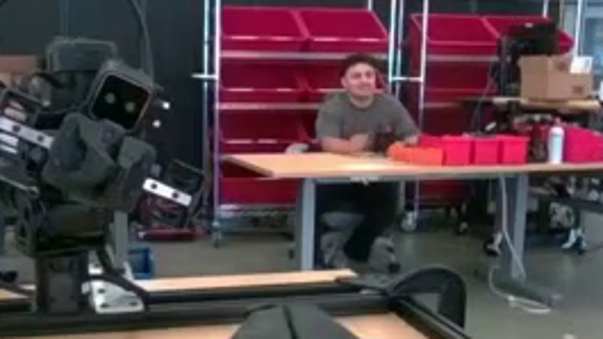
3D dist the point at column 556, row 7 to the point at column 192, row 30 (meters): 2.5
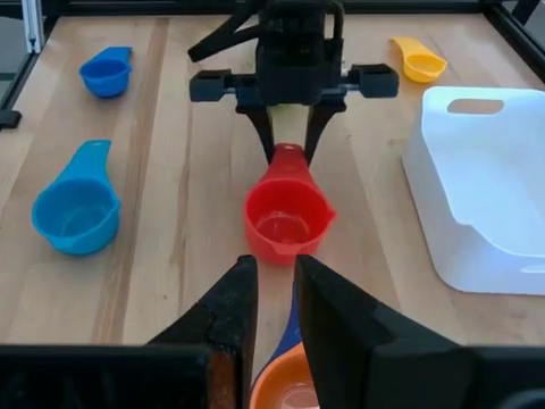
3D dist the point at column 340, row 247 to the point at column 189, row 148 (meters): 0.2
